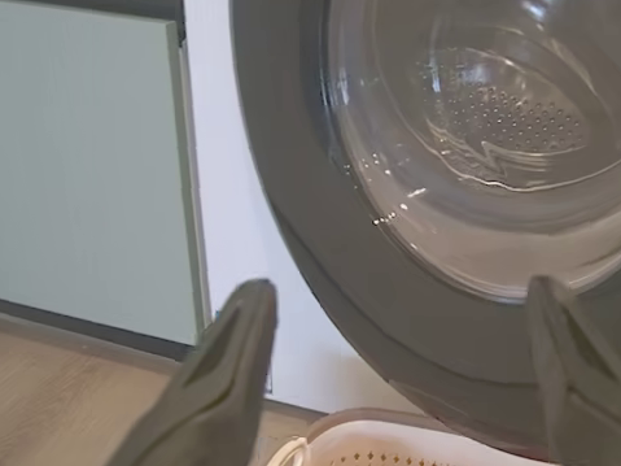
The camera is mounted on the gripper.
In the depth comparison of the spot at pixel (112, 281) and the spot at pixel (78, 94), the closer one is the spot at pixel (78, 94).
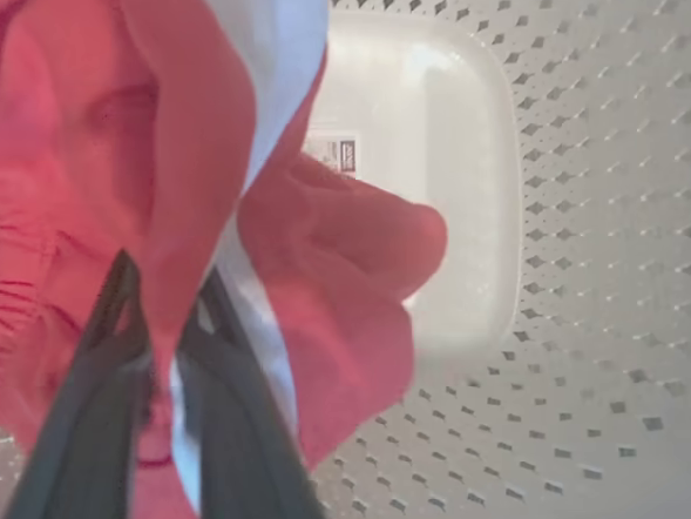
In the depth comparison of the spot at pixel (517, 88) and the spot at pixel (612, 76), the closer one is the spot at pixel (612, 76).
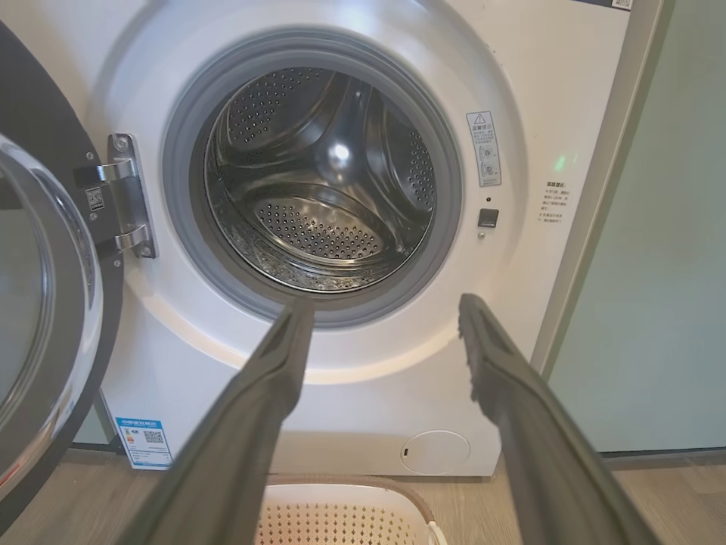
In the depth comparison of the spot at pixel (712, 428) and the spot at pixel (119, 270), the closer one is the spot at pixel (119, 270).
